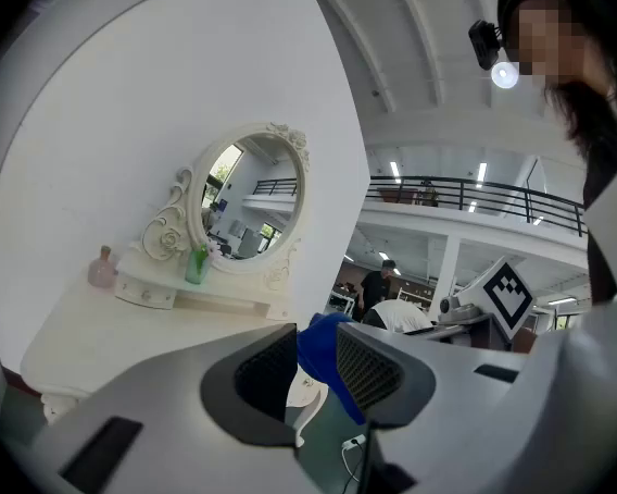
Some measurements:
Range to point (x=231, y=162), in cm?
57.2 cm
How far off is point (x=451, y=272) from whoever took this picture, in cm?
198.8 cm
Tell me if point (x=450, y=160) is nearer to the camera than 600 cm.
Yep
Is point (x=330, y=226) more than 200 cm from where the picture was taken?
Nope
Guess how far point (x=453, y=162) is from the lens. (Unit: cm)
316.8 cm
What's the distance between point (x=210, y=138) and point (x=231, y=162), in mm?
123 mm
